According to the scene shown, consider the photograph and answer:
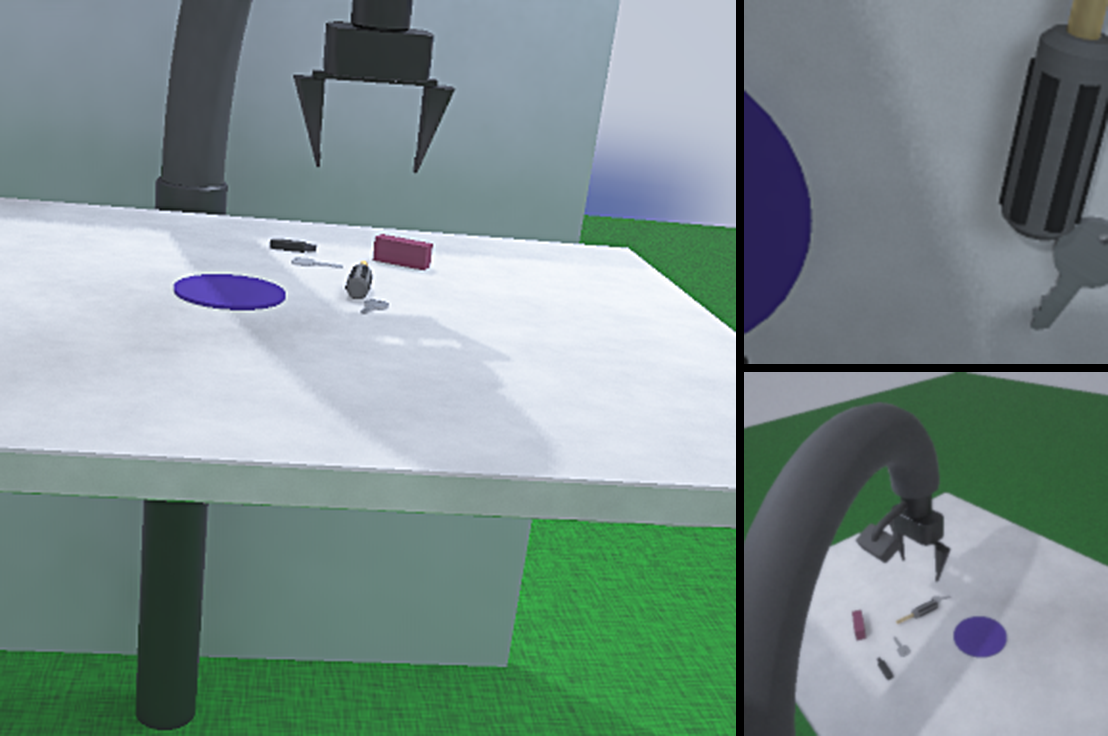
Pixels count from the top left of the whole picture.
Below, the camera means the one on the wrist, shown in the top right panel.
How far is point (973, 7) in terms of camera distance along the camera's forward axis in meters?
0.213

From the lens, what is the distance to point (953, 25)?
0.216 m

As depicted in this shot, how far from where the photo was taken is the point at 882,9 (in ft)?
0.713

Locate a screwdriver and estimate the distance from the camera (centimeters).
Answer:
[1069, 89], 19.7 centimeters

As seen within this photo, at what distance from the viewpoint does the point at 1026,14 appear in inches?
8.35

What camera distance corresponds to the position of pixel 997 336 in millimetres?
259

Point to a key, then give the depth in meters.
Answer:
(1082,265), 0.240 meters

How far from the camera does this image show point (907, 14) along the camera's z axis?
0.217 m
